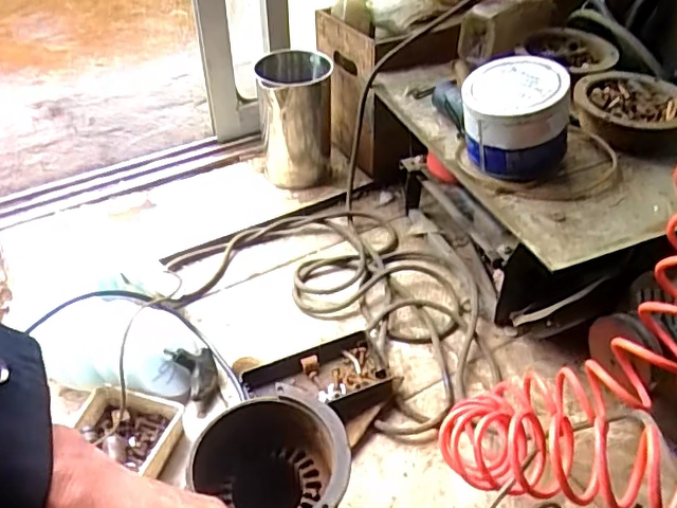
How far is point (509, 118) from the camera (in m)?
0.71
